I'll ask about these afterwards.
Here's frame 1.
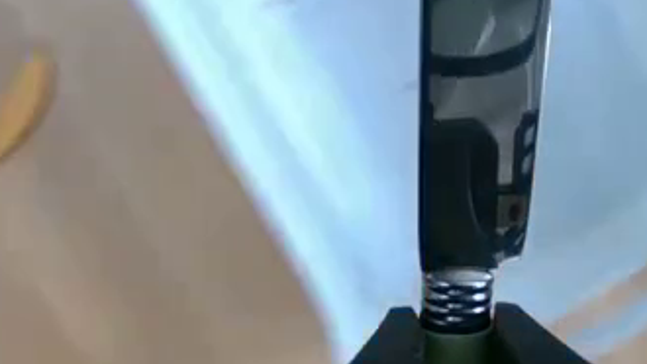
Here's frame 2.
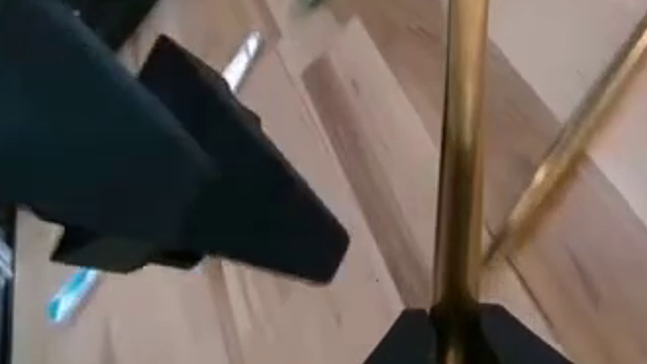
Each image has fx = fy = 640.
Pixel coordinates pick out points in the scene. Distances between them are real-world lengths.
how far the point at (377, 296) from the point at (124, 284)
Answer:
20.9 centimetres
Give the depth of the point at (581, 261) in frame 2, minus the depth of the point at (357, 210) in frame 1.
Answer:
-3.9 centimetres
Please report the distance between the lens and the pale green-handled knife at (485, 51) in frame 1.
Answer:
8.5 centimetres
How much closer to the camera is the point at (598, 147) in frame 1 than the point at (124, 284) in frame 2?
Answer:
18.0 centimetres
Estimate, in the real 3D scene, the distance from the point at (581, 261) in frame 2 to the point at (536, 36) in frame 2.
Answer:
9.6 centimetres
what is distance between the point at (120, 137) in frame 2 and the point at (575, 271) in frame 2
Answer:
15.4 centimetres
